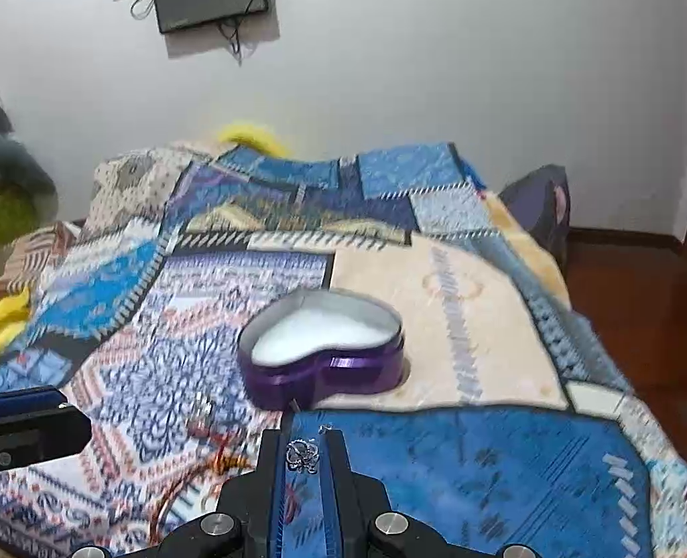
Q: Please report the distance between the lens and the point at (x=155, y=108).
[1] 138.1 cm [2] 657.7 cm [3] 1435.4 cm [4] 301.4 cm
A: 1
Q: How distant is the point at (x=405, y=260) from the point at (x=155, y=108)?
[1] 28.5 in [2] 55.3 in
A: 2
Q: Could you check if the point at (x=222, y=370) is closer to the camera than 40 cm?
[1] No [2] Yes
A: 2
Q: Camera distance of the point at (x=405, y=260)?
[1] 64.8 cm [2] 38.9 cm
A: 2
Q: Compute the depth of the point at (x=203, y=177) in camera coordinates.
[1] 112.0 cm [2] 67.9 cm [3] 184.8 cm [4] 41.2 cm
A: 2
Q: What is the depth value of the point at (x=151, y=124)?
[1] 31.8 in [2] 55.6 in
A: 2
